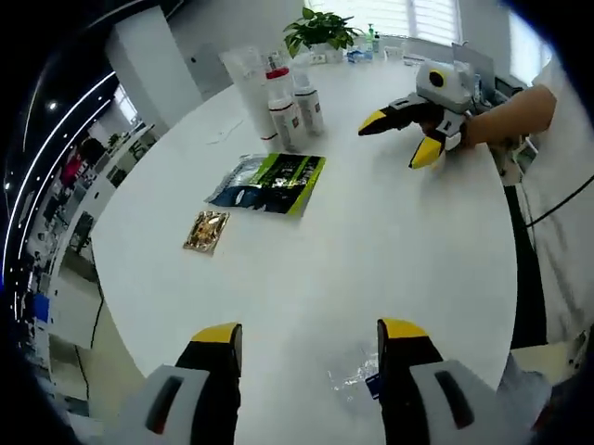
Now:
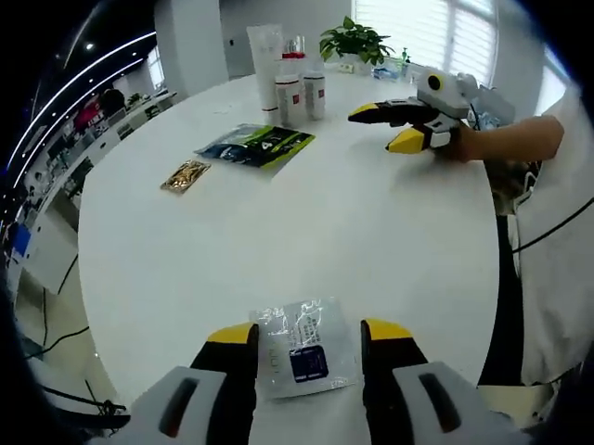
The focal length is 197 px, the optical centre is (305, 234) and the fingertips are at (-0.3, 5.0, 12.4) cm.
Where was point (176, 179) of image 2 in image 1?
[198, 236]
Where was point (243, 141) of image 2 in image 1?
[254, 180]
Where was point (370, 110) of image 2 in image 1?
[379, 120]
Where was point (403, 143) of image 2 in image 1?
[424, 157]
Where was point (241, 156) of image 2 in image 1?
[259, 200]
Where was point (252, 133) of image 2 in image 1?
[259, 166]
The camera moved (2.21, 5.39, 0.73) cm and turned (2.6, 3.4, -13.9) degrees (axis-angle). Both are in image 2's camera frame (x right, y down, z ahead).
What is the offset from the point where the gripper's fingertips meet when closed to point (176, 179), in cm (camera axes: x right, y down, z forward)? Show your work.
In image 1: (198, 236)
Lens distortion: too large to triangulate
Depth by eye: about 22.1 cm
Right of the camera: about -17.8 cm
Down from the camera: about -7.7 cm
Offset = (right, down, depth) - fingertips = (-17.8, -7.7, 22.1) - (-0.3, 5.0, 12.4) = (-17.5, -12.7, 9.7) cm
Between the fingers? no
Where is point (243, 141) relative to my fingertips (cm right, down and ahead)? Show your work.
In image 1: (254, 180)
Lens distortion: too large to triangulate
Depth by eye: about 25.2 cm
Right of the camera: about -9.0 cm
Down from the camera: about -13.6 cm
Offset = (right, down, depth) - fingertips = (-9.0, -13.6, 25.2) - (-0.3, 5.0, 12.4) = (-8.7, -18.6, 12.8) cm
Between the fingers? no
